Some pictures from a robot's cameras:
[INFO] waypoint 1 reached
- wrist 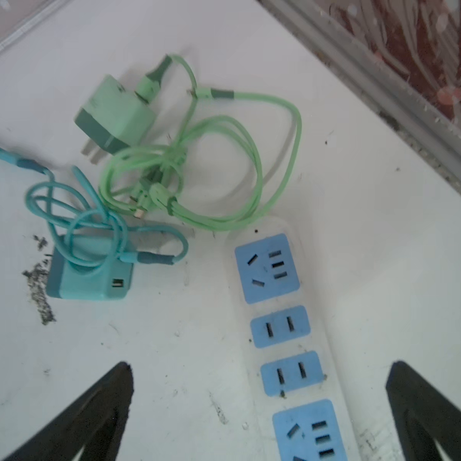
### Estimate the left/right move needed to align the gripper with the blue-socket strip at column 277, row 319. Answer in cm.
1.1 cm right

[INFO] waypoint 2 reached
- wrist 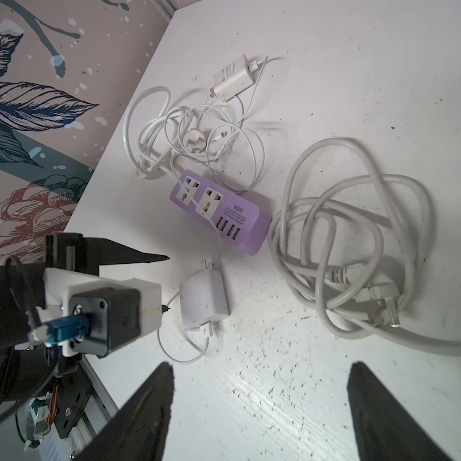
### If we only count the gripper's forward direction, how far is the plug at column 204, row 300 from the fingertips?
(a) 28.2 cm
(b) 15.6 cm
b

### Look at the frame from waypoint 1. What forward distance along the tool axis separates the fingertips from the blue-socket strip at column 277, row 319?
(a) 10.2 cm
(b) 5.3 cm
b

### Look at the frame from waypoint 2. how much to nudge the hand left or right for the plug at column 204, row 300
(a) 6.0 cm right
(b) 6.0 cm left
b

